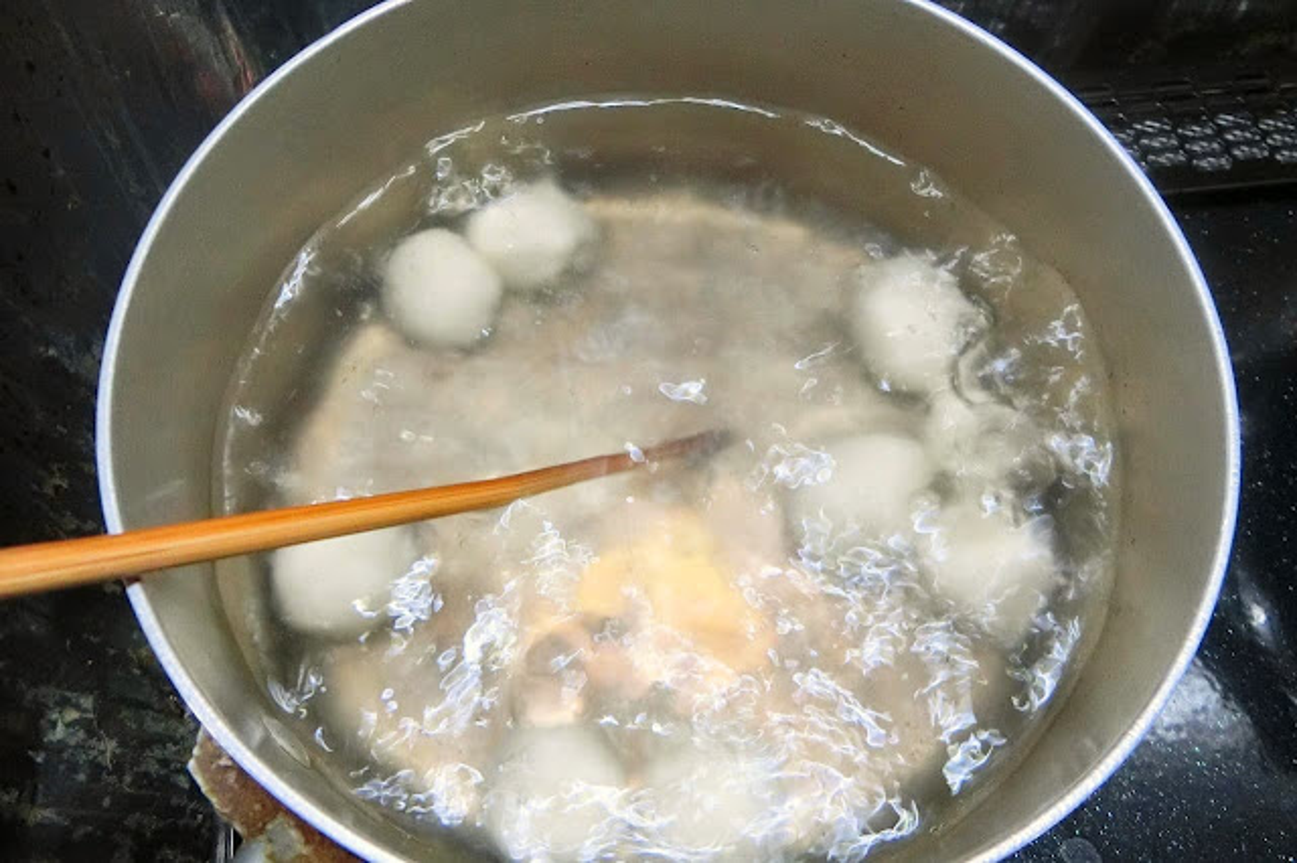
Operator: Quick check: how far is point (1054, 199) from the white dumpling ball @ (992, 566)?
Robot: About 7.6 centimetres.
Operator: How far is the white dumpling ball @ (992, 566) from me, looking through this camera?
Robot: About 33.5 centimetres.
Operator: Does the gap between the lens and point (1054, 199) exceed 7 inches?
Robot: Yep.
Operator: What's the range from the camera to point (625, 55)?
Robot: About 36.5 centimetres.
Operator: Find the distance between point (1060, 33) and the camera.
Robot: About 40.8 centimetres.
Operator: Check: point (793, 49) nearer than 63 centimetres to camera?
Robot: Yep.
